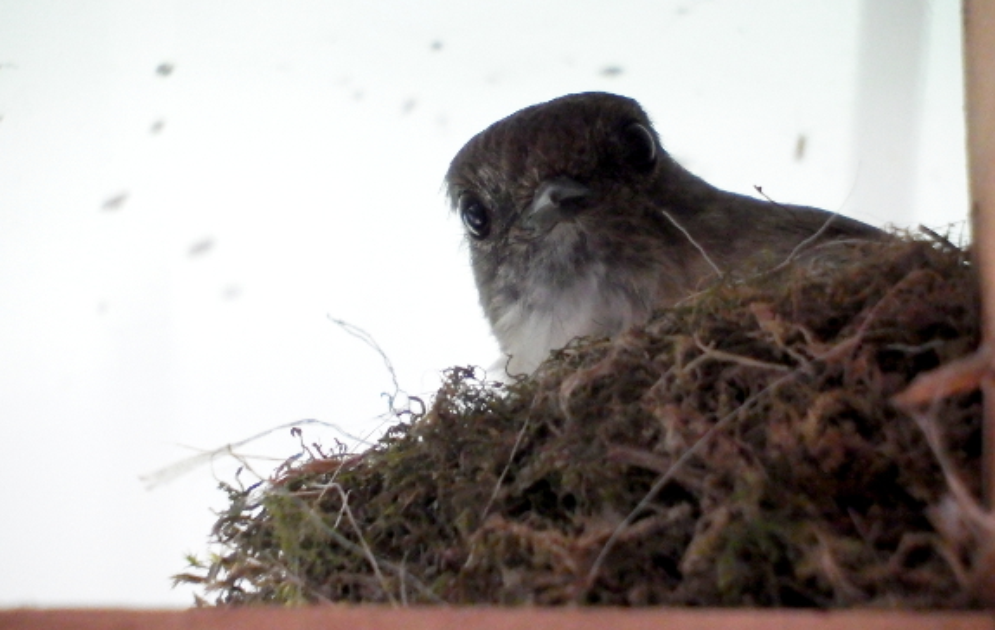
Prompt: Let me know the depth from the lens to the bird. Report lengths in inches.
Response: 9.2 inches

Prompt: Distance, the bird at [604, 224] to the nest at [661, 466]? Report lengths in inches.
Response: 2.8 inches

